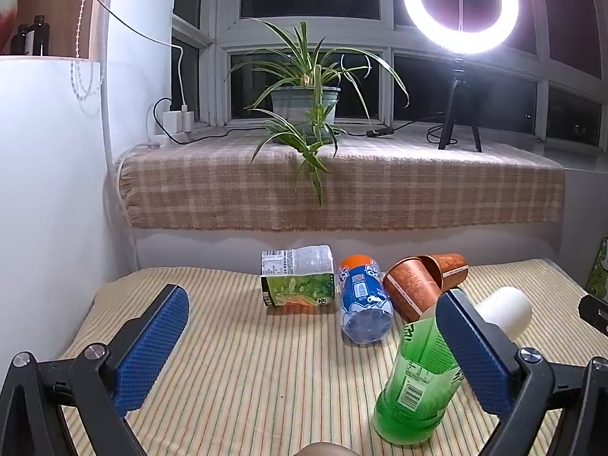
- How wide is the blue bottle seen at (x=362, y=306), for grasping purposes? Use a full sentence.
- The real width of the blue bottle seen at (x=362, y=306) is roughly 0.060 m.
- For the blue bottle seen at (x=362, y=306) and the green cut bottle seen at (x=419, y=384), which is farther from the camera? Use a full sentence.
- Ranking the blue bottle seen at (x=362, y=306) and the green cut bottle seen at (x=419, y=384) by depth, the farther comes out as the blue bottle.
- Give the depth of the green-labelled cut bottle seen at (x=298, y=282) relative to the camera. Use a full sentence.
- The distance from the camera to the green-labelled cut bottle seen at (x=298, y=282) is 0.369 m.
